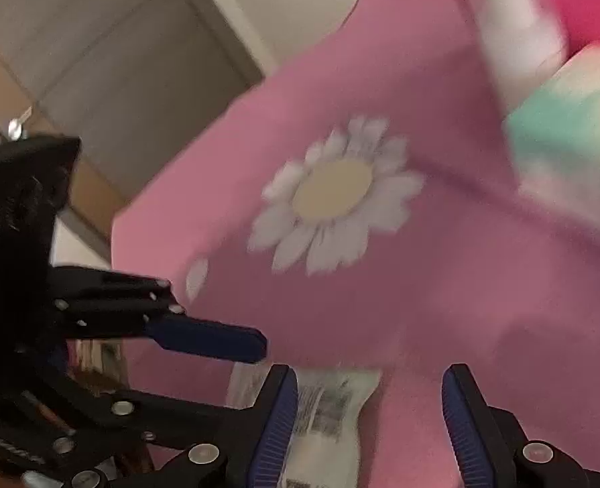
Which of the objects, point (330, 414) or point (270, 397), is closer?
point (270, 397)

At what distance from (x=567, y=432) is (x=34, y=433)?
0.631 feet

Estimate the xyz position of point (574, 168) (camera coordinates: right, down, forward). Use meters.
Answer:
(0.107, -0.032, 0.135)

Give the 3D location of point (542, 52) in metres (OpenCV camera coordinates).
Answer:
(0.111, -0.095, 0.157)

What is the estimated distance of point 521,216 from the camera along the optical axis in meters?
0.183

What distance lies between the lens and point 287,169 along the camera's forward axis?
1.089ft

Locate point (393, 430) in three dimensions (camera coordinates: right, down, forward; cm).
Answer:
(3.7, 7.7, 15.5)

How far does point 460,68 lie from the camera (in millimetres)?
298

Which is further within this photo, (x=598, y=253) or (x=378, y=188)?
(x=378, y=188)

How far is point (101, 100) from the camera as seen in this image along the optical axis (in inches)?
49.02

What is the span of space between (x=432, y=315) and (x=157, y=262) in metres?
0.259

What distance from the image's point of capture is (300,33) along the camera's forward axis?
1068mm

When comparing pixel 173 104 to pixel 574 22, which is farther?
pixel 173 104

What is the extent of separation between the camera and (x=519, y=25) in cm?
15.6

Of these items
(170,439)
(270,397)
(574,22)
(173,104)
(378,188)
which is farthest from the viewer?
(173,104)

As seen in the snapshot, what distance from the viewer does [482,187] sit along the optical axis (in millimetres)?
205

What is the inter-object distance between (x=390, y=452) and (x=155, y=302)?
0.139 meters

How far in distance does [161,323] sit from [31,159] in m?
0.100

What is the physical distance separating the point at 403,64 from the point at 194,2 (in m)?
1.197

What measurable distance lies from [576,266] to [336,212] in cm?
15.2

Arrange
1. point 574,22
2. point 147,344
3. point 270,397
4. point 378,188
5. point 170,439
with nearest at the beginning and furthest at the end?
point 270,397
point 170,439
point 574,22
point 378,188
point 147,344

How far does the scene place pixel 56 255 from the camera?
1.318m

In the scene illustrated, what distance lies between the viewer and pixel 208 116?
143.6 centimetres
